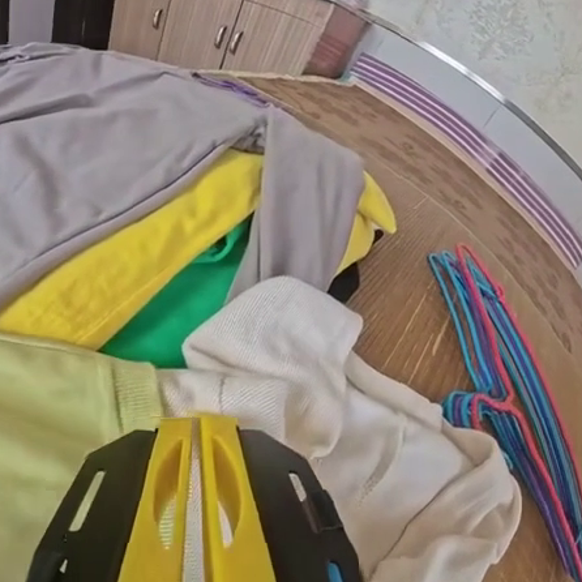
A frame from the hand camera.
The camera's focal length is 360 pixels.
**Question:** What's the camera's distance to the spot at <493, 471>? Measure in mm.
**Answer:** 282 mm.

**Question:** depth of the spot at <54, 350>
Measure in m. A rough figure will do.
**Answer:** 0.18 m.

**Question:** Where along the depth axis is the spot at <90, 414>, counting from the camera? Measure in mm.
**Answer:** 169 mm.

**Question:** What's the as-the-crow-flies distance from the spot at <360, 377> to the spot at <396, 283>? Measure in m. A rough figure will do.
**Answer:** 0.26 m.

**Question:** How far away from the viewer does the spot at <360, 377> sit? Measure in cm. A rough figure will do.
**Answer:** 34 cm.

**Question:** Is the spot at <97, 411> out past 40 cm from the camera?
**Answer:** Nope.

